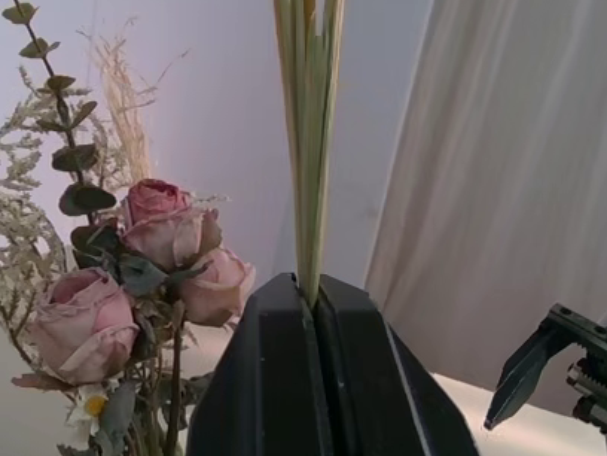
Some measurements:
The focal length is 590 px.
Question: Could you tell me how far apart the spot at pixel (x=216, y=282) and the spot at pixel (x=420, y=246) really are? (in m) Roughly is fine.
Answer: Roughly 1.3 m.

Question: Depth estimate for the spot at pixel (x=447, y=172), please. (in m) Roughly is fine.
Answer: Roughly 1.5 m.

Question: What's the camera's distance to the spot at pixel (x=551, y=239)? (in m) Roughly is fine.
Answer: Roughly 1.4 m.

Question: I want to know how far the spot at pixel (x=420, y=246) is from the camera. (in m) Roughly is fine.
Answer: Roughly 1.5 m.

Question: How much distance lies between the spot at pixel (x=447, y=172) and the spot at pixel (x=439, y=57), point to point? (in m) Roughly is fine.
Answer: Roughly 0.3 m.

Question: How much distance separates the camera from the spot at pixel (x=439, y=57)? (in m) Roughly is fine.
Answer: Roughly 1.4 m.

